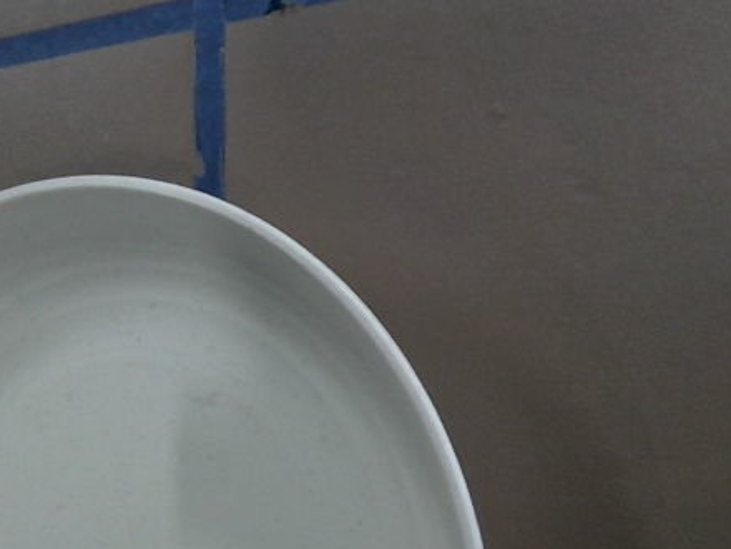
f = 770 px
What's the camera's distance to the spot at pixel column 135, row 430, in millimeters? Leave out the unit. 210
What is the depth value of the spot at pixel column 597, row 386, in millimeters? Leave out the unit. 167
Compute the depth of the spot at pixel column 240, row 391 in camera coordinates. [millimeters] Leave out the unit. 196
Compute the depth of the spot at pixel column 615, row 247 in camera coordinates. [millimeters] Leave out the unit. 167
